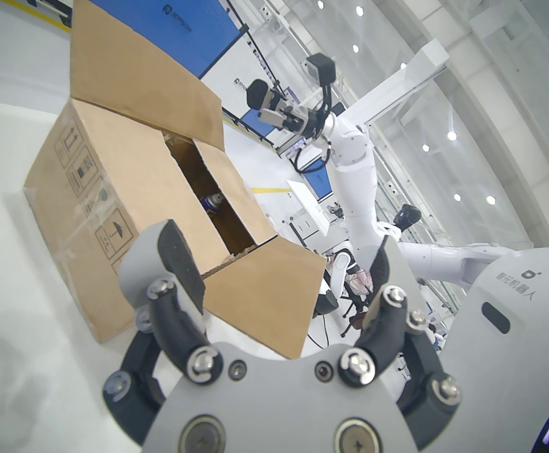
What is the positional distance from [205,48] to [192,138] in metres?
2.844

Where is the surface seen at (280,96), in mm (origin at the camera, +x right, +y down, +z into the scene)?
(0, -265, 411)

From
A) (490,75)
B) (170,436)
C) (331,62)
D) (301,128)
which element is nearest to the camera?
(170,436)

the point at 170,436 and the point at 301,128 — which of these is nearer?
the point at 170,436

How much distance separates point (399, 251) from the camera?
105 mm

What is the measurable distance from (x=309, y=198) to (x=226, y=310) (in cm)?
205.6

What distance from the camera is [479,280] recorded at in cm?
35.2

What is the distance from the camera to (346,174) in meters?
0.509

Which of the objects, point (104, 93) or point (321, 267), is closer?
point (104, 93)

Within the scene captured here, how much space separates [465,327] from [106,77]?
0.644 m

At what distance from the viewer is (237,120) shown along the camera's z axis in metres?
3.976

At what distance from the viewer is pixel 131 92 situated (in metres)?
0.251

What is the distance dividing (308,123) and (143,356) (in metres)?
0.442

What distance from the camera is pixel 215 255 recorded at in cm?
26.6

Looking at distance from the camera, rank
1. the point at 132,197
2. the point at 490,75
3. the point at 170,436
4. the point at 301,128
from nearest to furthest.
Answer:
the point at 170,436, the point at 132,197, the point at 301,128, the point at 490,75

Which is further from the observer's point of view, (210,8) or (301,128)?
(210,8)

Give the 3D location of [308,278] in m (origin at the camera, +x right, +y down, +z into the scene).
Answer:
(0.043, 0.078, 0.307)

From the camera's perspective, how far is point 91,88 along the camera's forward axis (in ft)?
0.677

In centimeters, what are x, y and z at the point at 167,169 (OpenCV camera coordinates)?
(-15.4, -7.9, 27.7)

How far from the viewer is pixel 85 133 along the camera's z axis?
19.7 cm

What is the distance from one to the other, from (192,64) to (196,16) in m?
0.549

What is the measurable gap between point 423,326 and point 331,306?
6.967ft

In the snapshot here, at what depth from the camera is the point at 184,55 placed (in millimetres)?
2263
